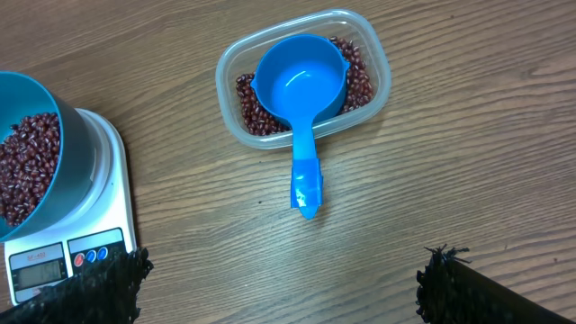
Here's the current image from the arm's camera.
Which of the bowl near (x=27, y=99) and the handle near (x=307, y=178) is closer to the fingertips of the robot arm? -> handle
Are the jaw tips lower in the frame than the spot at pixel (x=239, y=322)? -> no
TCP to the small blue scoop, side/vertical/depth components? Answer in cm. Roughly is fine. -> right 1, up 2 and forward 25
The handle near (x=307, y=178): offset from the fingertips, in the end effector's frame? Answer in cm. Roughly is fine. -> right 2, down 4 and forward 14
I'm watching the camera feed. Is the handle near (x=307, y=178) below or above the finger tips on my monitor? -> above
